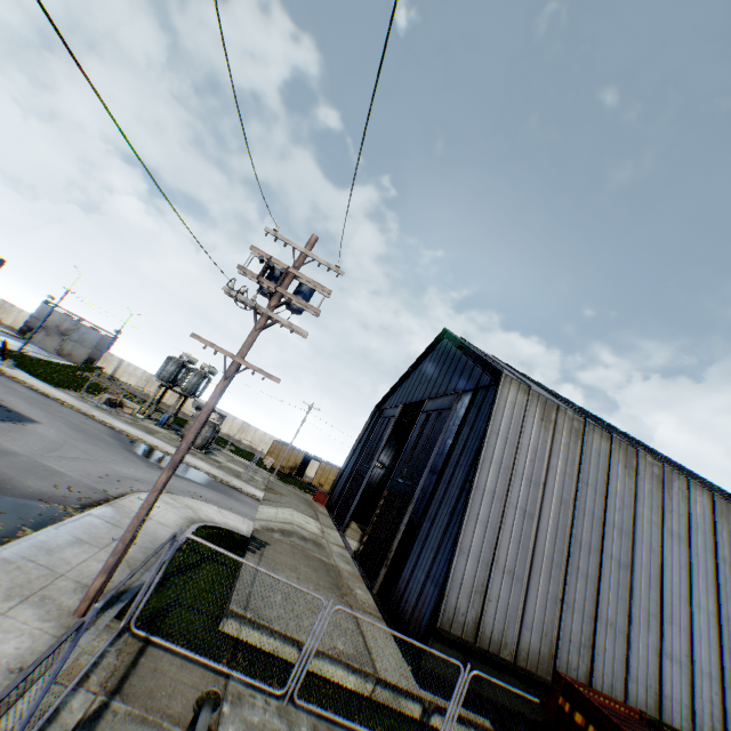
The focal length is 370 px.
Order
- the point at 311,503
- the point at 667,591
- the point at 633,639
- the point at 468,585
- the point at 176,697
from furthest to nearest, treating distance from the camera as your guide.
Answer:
the point at 311,503
the point at 667,591
the point at 633,639
the point at 468,585
the point at 176,697

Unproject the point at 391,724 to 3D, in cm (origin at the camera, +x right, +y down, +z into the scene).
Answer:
(64, 899, 915)

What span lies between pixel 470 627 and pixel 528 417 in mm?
7938

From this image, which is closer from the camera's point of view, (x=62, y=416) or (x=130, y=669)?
(x=130, y=669)

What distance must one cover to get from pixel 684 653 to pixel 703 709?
1631mm

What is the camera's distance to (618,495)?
15.2m

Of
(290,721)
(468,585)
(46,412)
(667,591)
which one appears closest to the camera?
(290,721)

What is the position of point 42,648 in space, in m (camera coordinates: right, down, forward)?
(-5.54, 4.85, 6.27)

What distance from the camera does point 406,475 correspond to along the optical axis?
20.4 m

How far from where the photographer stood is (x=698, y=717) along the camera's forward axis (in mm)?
12742

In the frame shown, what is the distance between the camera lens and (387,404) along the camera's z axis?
3444 centimetres

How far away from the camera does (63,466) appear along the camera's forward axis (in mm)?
14859

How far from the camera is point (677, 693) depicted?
12.8 metres

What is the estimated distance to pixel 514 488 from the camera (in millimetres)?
13797

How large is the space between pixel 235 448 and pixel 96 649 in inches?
1797

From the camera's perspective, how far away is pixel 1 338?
4091cm

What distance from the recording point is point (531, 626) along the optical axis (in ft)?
39.7

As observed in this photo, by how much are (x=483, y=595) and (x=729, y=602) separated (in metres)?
11.6

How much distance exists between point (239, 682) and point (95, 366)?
177ft

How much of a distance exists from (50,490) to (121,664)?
838 centimetres

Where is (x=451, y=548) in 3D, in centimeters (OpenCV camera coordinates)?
(309, 658, 1311)

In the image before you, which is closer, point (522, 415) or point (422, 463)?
point (522, 415)
